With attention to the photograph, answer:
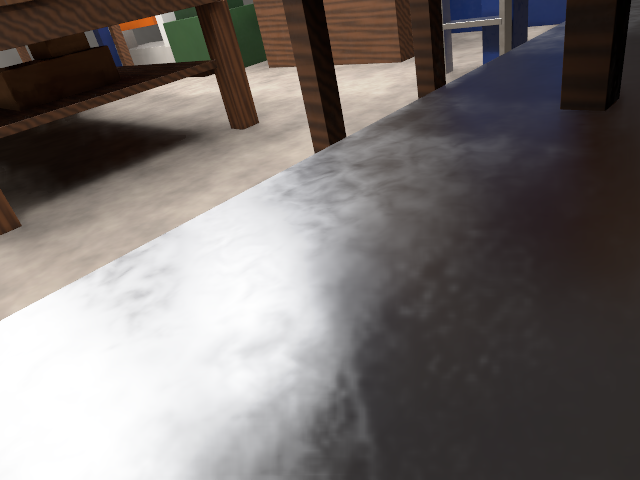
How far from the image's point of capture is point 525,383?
37.1 cm

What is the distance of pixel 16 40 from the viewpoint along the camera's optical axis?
68.62 inches

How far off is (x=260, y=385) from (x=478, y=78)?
1.09 meters

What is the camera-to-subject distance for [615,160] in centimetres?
67.1

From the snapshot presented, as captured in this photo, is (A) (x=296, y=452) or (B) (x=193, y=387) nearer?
(A) (x=296, y=452)

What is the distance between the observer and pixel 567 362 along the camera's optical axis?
0.38 m

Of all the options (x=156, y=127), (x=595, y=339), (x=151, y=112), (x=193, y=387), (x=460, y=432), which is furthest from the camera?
(x=151, y=112)

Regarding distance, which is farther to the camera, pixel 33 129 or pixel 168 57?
pixel 168 57

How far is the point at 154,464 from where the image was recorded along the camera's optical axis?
0.38 meters

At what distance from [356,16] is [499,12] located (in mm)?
1328

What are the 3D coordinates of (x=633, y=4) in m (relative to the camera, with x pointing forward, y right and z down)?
(1.704, 1.166, -0.876)

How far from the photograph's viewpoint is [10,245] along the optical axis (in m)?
1.75

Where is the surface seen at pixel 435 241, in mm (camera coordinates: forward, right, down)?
(579, 146, 2)

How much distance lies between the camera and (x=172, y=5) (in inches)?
83.38

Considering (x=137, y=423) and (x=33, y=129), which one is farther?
(x=33, y=129)

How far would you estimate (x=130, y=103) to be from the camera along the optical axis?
4187 mm

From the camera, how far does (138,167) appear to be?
2.33 meters

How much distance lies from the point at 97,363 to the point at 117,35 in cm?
599.4

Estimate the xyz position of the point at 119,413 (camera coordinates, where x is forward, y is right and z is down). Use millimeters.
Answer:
(431, -189, 163)

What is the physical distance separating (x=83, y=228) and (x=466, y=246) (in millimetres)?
1619

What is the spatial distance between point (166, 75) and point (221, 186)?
807 mm

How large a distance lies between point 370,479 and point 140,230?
4.867ft

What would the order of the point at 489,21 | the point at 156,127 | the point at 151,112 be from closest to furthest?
the point at 489,21 → the point at 156,127 → the point at 151,112
